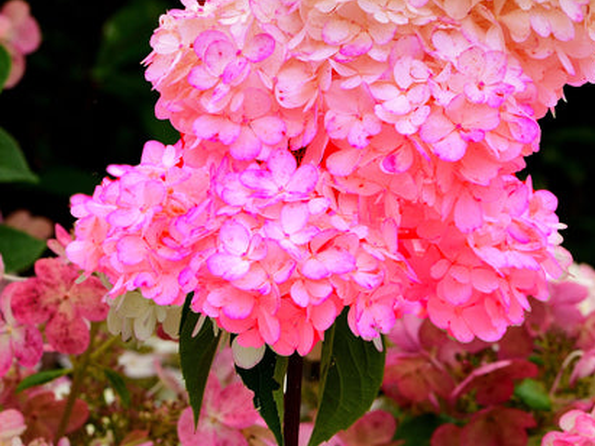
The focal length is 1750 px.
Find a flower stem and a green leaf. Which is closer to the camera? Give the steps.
Flower stem: at (76, 384), depth ≈ 65.8 cm
Green leaf: at (345, 381), depth ≈ 55.4 cm
Compare the depths: 55.4 < 65.8
Closer to the camera: green leaf
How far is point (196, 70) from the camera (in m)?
0.526
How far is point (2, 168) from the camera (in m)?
0.786
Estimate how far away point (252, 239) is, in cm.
49.9
